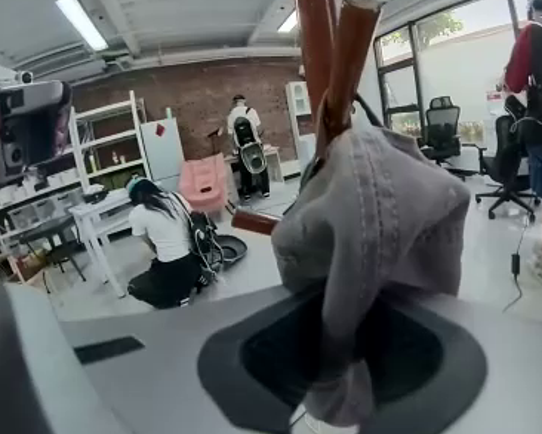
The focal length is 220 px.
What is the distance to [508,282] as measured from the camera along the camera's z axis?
844 millimetres

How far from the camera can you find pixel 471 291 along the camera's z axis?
95.8cm

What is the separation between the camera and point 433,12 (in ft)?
6.025

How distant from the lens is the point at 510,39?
1.074 meters

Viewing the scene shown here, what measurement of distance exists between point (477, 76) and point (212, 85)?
434.9 cm

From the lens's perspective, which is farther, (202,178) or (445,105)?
(202,178)

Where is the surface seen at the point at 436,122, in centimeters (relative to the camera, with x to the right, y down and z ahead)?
(217.5, -123.7, 225.2)

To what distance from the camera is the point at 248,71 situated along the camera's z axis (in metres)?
3.757

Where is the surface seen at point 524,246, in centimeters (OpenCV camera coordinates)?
(170.9, 33.2, 93.9)

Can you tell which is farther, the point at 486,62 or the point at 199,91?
the point at 199,91

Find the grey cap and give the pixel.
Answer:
(372, 219)

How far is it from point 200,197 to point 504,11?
468.5 cm

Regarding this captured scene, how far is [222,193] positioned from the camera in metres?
3.041

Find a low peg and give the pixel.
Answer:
(353,55)

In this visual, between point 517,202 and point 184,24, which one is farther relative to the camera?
point 184,24

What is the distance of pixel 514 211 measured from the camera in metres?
1.258

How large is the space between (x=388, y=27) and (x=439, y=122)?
2.062 metres

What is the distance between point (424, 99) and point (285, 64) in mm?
2811

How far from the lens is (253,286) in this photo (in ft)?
5.558
